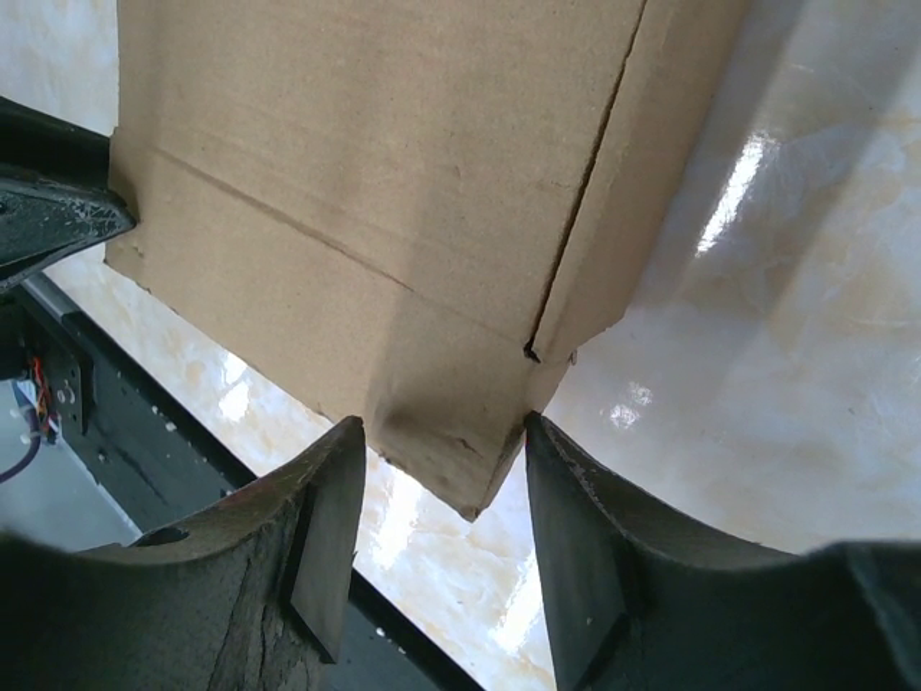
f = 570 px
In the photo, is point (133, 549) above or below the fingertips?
Below
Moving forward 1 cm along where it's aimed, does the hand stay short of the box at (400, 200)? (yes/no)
Yes
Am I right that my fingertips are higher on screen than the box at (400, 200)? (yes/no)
No
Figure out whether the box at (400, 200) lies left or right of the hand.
Left
